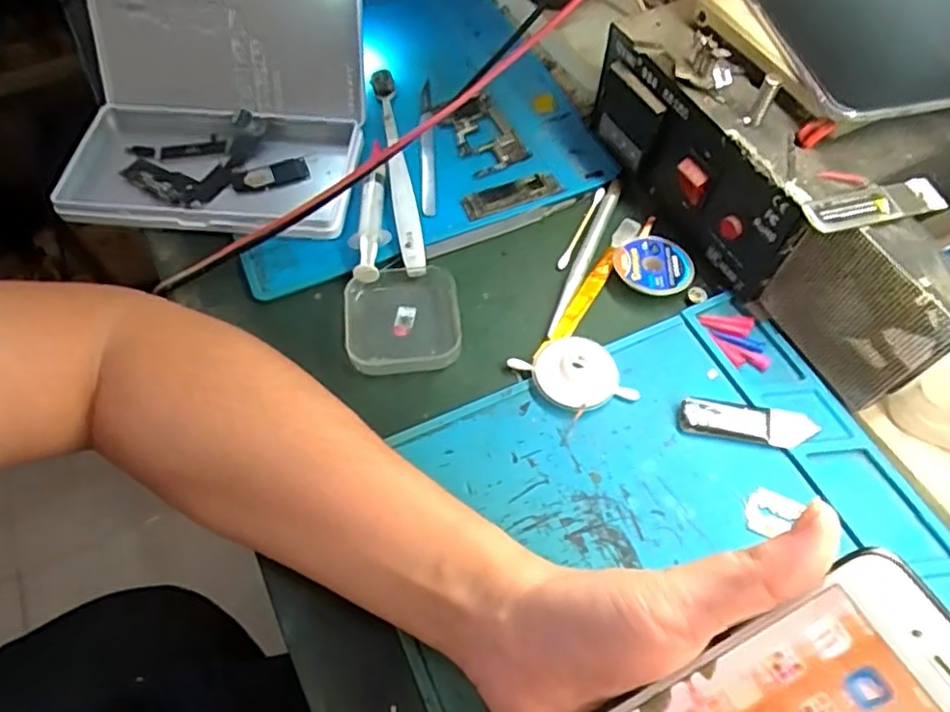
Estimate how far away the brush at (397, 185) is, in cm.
41.5
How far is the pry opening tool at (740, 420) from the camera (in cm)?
32.6
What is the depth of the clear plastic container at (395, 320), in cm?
36.0
